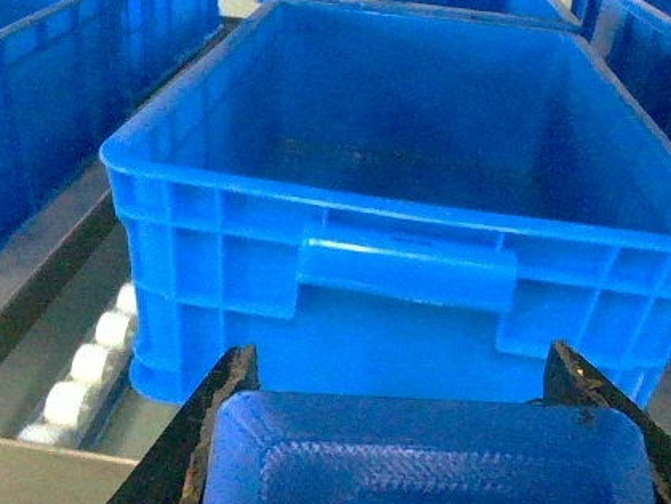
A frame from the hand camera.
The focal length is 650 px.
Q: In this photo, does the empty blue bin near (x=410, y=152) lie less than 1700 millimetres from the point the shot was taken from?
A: Yes
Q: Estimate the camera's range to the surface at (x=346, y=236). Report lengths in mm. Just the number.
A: 304
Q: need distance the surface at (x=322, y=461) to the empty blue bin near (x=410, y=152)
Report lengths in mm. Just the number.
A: 672
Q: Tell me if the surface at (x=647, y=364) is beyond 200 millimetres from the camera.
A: Yes
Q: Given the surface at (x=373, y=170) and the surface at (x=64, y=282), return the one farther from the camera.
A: surface at (x=373, y=170)
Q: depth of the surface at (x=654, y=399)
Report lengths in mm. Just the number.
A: 401
